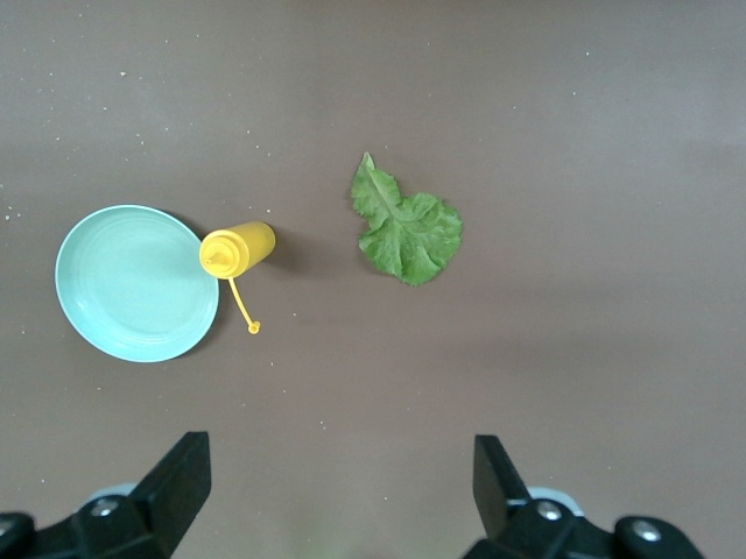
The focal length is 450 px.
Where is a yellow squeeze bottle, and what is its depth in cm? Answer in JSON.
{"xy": [229, 250], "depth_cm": 41.7}
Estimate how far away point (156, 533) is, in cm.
11.4
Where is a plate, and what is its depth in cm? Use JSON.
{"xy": [138, 296], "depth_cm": 57.1}
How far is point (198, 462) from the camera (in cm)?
14.2
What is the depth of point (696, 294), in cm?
59.1
